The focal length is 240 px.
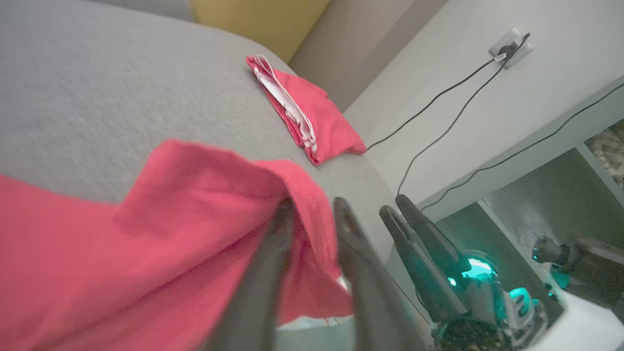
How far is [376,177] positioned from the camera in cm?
47.5

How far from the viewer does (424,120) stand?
2.949 ft

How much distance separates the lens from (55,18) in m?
0.199

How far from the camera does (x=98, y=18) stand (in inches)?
9.20

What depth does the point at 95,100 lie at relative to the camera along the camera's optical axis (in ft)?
0.577

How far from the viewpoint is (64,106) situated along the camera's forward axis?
158 mm

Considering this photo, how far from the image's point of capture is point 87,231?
0.417ft

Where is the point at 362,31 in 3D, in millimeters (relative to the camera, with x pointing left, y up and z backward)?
(-146, 441, -671)

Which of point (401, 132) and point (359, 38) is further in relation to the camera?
point (401, 132)

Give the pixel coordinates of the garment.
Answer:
(195,233)

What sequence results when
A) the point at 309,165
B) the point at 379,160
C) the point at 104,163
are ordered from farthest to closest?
the point at 379,160
the point at 309,165
the point at 104,163

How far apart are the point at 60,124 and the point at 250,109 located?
0.606ft

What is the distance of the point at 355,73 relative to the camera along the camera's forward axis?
742mm

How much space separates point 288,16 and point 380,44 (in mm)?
274

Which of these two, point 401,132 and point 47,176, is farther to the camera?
point 401,132

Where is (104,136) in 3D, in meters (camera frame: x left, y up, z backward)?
(0.148, 0.036, -0.165)

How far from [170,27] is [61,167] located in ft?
0.875

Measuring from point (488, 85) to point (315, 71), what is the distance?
0.575 m
